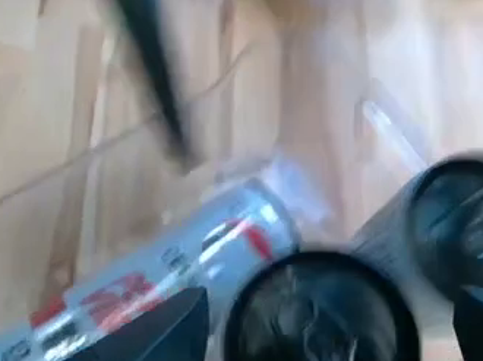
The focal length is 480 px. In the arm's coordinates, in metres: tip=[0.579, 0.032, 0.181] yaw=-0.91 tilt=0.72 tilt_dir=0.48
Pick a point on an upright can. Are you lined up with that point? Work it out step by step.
Upright can: at (319, 344)
Going straight down, the gripper lands at: (318, 318)
Error right in the image: about 0.000 m
Error up in the image: about -0.006 m
Image right, in the arm's axes = (cos(yaw), sin(yaw)) = (cos(-0.91), sin(-0.91)) = (0.614, -0.790)
Image up, in the arm's axes = (-sin(yaw), cos(yaw)) = (0.790, 0.614)
Move = error right * image right + error up * image up = 0.000 * (0.614, -0.790) + (-0.006) * (0.790, 0.614) = (-0.005, -0.004) m
Target = tip + move = (0.579, 0.032) + (-0.005, -0.004) = (0.574, 0.028) m
Length of the move = sqrt((-0.005)^2 + (-0.004)^2) = 0.006 m
Lined up (within 0.02 m)? 0.006 < 0.02, so yes
